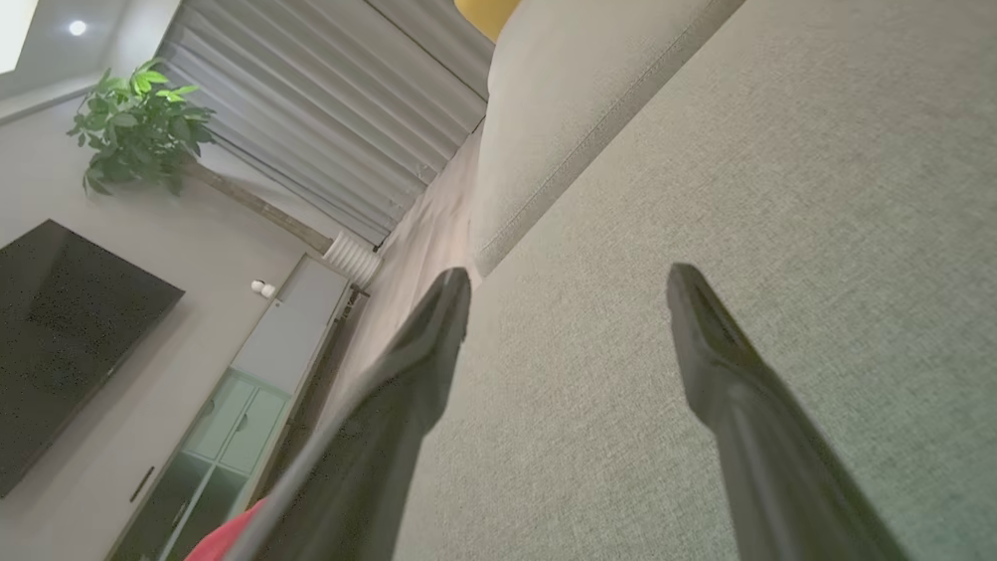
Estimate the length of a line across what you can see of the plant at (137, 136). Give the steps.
True size ≈ 76.0 cm
Edge pixels: (99, 192), (173, 85)
Apparent size = √((173 - 99)² + (192 - 85)²) = 130 px
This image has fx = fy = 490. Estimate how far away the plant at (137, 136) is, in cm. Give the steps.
Depth = focal length × true size / apparent size = 490 × 76.0 / 130 = 286.5 cm
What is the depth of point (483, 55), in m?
3.634
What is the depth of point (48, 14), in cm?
254.8
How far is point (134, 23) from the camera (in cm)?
311.7
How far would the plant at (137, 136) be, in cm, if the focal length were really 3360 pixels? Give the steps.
Depth = focal length × true size / apparent size = 3360 × 76.0 / 130 = 1964.3 cm
